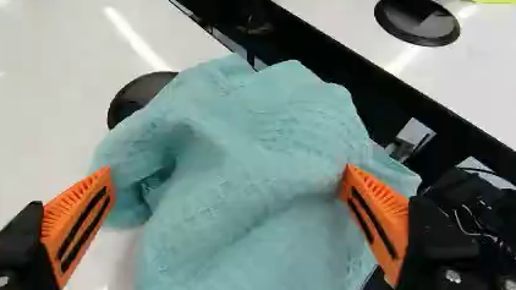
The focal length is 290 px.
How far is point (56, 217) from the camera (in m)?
0.13
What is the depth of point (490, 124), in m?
0.25
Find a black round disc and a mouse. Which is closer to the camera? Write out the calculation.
Black round disc: pixel (417, 21), depth ≈ 31.9 cm
Mouse: pixel (140, 91), depth ≈ 26.7 cm
Depths: 26.7 < 31.9
Closer to the camera: mouse
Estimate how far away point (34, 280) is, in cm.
11.0
